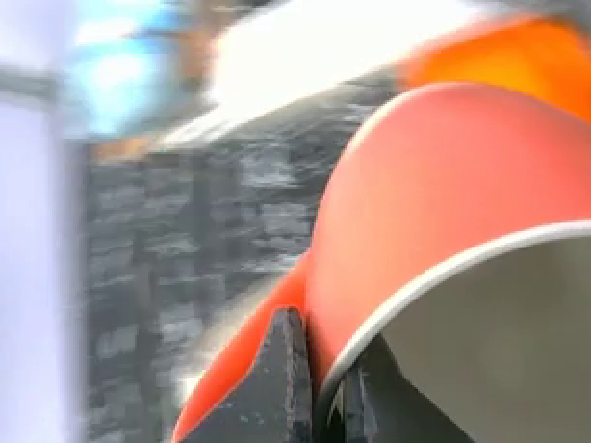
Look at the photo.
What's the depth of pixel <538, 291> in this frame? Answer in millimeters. About 173 mm.
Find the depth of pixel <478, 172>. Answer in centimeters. About 12.1 cm.
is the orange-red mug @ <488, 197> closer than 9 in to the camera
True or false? True.
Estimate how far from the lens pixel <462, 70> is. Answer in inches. About 12.8 in.
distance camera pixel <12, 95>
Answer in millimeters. About 1031 mm.
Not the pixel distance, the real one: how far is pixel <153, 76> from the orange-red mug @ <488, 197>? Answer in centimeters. About 59.2 cm.
